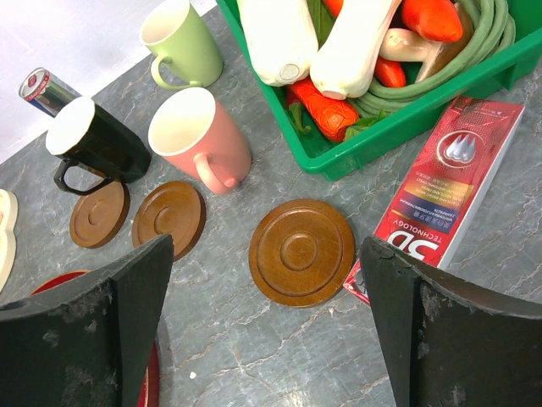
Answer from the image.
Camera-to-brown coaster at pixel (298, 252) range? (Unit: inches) The brown coaster at pixel (298, 252) sits about 13.0 inches away.
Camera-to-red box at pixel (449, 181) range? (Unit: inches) The red box at pixel (449, 181) sits about 10.4 inches away.
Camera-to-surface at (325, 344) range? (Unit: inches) The surface at (325, 344) sits about 11.5 inches away.
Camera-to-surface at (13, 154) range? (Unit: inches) The surface at (13, 154) sits about 27.3 inches away.
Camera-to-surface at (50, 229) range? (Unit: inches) The surface at (50, 229) sits about 21.0 inches away.
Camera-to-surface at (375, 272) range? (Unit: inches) The surface at (375, 272) sits about 5.1 inches away.
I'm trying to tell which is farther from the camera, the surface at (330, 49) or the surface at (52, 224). The surface at (52, 224), it's more distant.
